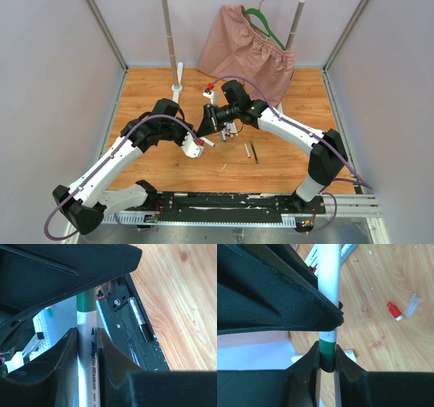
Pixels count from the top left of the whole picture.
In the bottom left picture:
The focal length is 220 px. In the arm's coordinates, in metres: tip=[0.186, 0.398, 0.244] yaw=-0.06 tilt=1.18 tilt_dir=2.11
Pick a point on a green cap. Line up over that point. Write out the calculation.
Green cap: at (85, 301)
Spot straight below the gripper: (87, 331)
Error right in the image ≈ 0.016 m
Error up in the image ≈ 0.020 m
Image right, in the arm's axes = (cos(yaw), sin(yaw)) = (cos(-0.06), sin(-0.06)) = (0.998, -0.060)
Image up, in the arm's axes = (-sin(yaw), cos(yaw)) = (0.060, 0.998)
Move = error right × image right + error up × image up = 0.016 × (0.998, -0.060) + 0.020 × (0.060, 0.998) = (0.017, 0.019) m
Target = tip + move = (0.186, 0.398) + (0.017, 0.019) = (0.203, 0.417) m
Distance to move = √(0.017² + 0.019²) = 0.025 m
Already lined up (within 0.02 m)? 0.025 ≥ 0.02, so no
